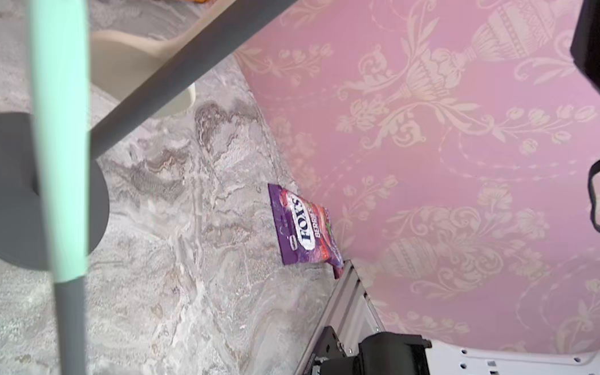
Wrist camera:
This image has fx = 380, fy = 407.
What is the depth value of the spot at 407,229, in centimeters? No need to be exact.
About 82 cm.
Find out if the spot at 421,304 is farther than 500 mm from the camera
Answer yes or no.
Yes.
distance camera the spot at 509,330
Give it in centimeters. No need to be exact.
81 cm from the camera.
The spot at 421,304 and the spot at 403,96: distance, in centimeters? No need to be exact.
I get 38 cm.
